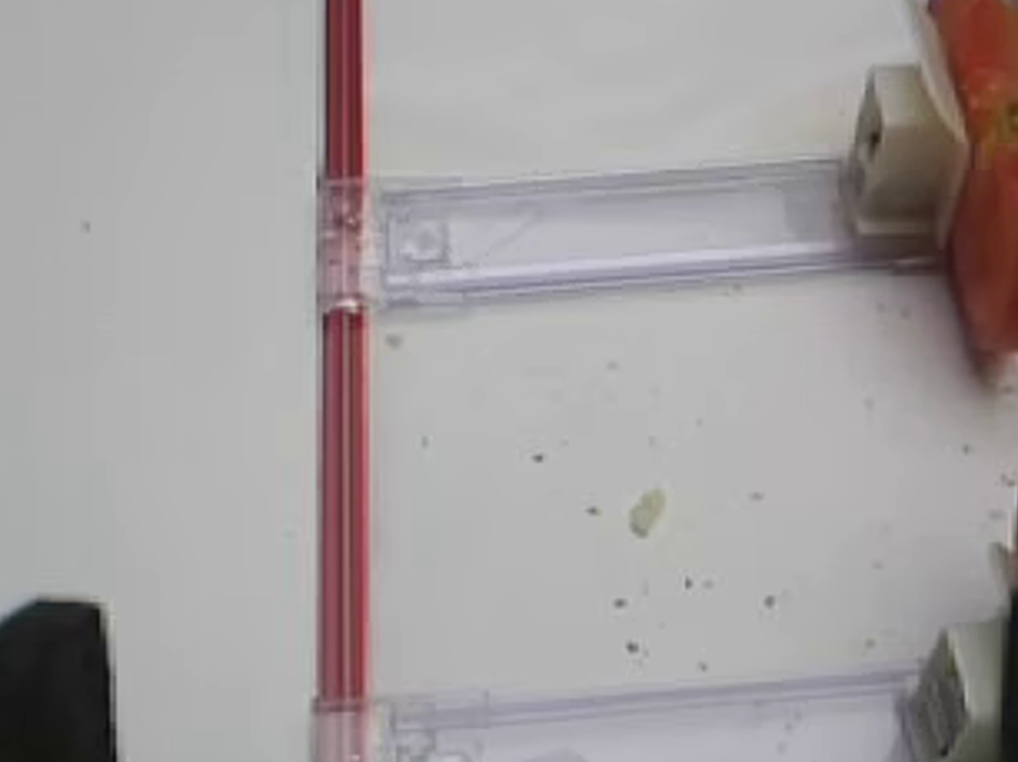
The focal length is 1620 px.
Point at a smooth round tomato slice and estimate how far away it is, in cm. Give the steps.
Position in the image: (1003, 224)
Endpoints: (990, 358), (1012, 149)
Span in pixels = √((1012 - 990)² + (358 - 149)²) = 210 px
Real span ≈ 4.7 cm
Depth = focal length · real span / span in pixels = 1620 · 4.7 / 210 = 36.3 cm
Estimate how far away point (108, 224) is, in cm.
41.7
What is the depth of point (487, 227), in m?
0.413
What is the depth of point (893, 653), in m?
0.347
